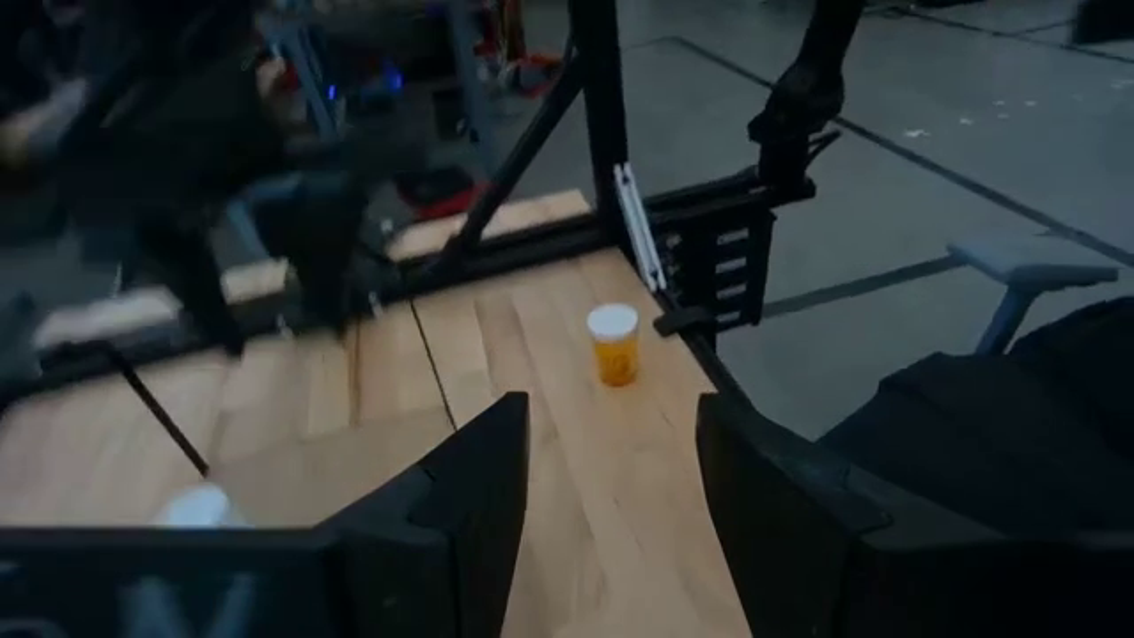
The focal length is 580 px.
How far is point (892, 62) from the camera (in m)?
3.674
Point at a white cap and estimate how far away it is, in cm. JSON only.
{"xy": [612, 319], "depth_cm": 51.8}
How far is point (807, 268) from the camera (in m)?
2.108
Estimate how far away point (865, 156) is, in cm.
272.8
